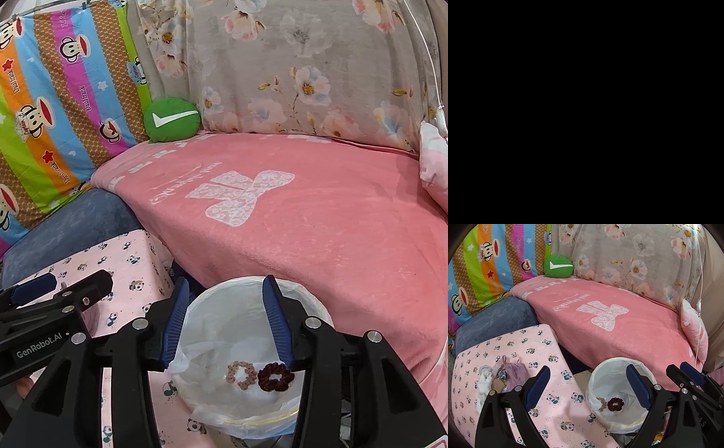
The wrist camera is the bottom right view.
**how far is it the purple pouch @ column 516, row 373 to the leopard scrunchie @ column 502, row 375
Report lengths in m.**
My estimate is 0.061 m.

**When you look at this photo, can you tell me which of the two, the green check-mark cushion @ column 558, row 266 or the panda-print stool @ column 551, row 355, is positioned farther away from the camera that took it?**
The green check-mark cushion is deeper.

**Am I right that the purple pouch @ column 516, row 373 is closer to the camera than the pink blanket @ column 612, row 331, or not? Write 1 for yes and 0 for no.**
1

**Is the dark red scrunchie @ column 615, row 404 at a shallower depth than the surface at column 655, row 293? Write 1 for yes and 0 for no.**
1

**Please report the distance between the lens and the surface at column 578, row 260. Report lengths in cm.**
Roughly 91.8 cm.

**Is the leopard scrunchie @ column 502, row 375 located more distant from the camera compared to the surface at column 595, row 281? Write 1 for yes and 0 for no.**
0

